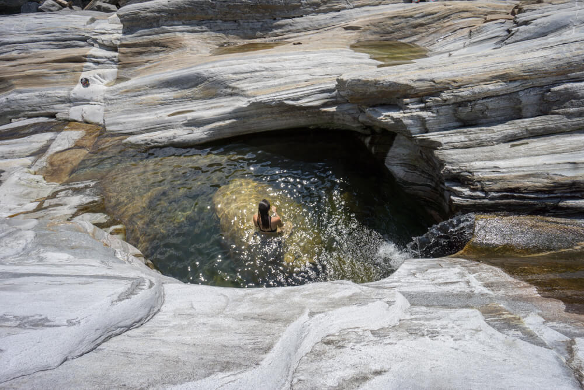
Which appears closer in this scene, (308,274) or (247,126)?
(308,274)

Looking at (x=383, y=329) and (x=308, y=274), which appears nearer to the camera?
(x=383, y=329)

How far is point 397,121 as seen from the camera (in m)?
6.67

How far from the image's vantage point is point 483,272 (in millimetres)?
4004

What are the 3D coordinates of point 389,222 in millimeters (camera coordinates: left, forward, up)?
(-2243, 6957, -633)

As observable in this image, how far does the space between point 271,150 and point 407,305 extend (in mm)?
6871

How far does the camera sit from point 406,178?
7859mm

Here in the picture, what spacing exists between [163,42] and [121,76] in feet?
7.98

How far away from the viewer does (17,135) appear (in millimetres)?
9891

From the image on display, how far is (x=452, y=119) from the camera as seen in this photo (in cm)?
625

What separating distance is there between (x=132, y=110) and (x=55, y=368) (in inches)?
384

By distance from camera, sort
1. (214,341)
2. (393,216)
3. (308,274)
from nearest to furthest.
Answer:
1. (214,341)
2. (308,274)
3. (393,216)

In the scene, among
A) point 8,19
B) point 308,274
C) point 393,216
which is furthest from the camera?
point 8,19

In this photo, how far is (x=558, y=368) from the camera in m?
2.19

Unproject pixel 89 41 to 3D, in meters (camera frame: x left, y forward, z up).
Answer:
(8.48, 12.61, 6.42)

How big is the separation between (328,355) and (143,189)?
704cm

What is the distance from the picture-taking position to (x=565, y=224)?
4.95 meters

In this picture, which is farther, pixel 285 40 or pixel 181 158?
pixel 285 40

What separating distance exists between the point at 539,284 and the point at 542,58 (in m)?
4.60

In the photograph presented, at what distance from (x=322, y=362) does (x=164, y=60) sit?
12986 mm

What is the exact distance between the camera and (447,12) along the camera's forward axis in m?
12.3

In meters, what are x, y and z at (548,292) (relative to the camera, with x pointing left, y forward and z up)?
(-2.87, 3.37, -1.08)

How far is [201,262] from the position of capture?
6.19 m
